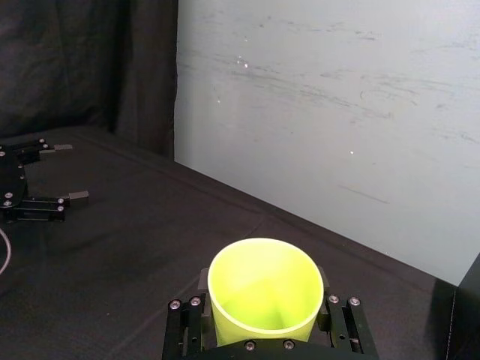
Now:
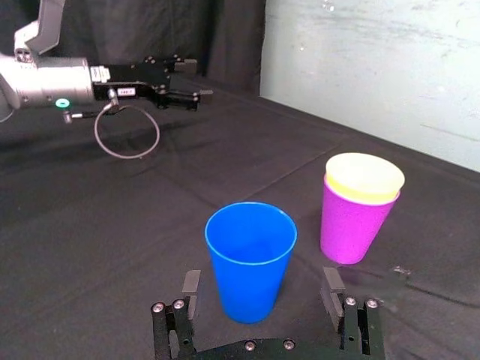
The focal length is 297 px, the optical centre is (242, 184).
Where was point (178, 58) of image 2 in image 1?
[46, 144]
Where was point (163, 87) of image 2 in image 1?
[9, 196]
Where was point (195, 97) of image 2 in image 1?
[60, 206]
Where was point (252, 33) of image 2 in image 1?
[164, 85]
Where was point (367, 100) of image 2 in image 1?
[286, 157]
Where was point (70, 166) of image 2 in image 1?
out of view
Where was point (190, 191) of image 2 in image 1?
[54, 335]
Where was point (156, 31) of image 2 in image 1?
[45, 82]
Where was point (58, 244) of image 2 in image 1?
out of view
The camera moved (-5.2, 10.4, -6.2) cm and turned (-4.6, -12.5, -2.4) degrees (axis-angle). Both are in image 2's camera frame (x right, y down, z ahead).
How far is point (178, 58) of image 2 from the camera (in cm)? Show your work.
In image 1: (46, 144)
Lens distortion: small
Without the rotation = (46, 144) rotated by (4.6, 12.5, 2.4) degrees = (129, 119)
Disparity in y = 119 − 58 = 61 px
Pixels from centre = 119 − 184 = -65 px
Depth = (focal length × move down − pixels from centre × move ahead) / disparity = (297 × 10.4 − (-65) × (-6.2)) / 61 = (3088.8 − 403) / 61 = 2685.8 / 61 = 44.0 cm
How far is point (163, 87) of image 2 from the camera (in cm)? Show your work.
In image 1: (9, 196)
Lens distortion: small
Without the rotation = (9, 196) rotated by (4.6, 12.5, 2.4) degrees = (100, 165)
Disparity in y = 165 − 87 = 78 px
Pixels from centre = 165 − 184 = -19 px
Depth = (focal length × move down − pixels from centre × move ahead) / disparity = (297 × 10.4 − (-19) × (-6.2)) / 78 = (3088.8 − 117.8) / 78 = 2971 / 78 = 38.1 cm
